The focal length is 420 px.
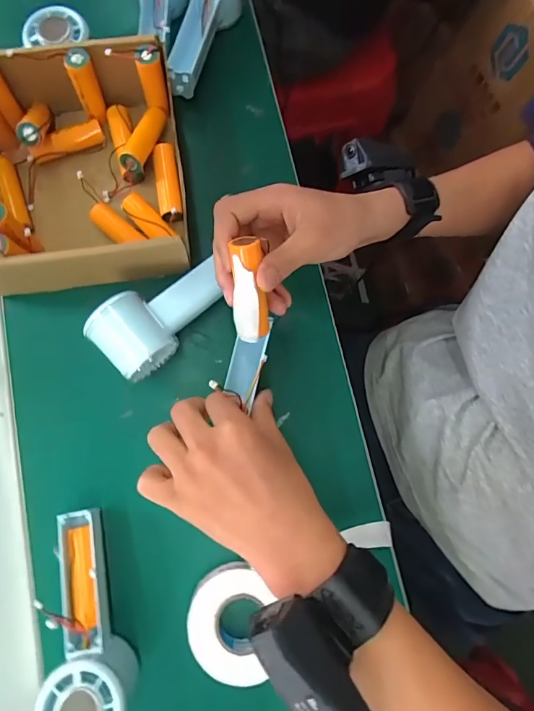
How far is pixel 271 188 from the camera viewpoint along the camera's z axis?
0.294 m

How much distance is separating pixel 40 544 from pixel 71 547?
1.40 inches

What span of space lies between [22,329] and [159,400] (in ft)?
0.458

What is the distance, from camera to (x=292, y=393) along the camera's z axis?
1.243 feet

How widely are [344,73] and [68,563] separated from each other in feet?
2.403

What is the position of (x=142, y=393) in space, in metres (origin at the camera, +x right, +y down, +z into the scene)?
(-0.112, 0.033, 0.359)

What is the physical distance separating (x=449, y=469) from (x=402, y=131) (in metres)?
0.787

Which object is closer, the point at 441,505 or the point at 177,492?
the point at 177,492

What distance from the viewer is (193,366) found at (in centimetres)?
37.3

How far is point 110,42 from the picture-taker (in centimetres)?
33.4

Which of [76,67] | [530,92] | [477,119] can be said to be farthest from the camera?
[477,119]

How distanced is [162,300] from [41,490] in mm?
187

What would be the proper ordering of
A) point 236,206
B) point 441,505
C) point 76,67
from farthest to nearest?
point 441,505, point 76,67, point 236,206

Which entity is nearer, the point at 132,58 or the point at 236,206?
the point at 236,206

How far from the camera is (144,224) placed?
1.202ft

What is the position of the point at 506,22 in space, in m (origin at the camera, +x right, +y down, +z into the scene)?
(0.327, -0.461, 0.595)

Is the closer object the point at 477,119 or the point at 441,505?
the point at 441,505

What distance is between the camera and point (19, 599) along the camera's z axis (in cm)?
33.8

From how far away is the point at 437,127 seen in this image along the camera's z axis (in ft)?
2.554

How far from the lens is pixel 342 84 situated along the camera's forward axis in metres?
0.659

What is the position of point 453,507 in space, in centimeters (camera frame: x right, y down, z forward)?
(16.4, 13.6, 39.3)

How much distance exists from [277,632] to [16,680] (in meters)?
0.269

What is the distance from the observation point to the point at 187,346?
375mm
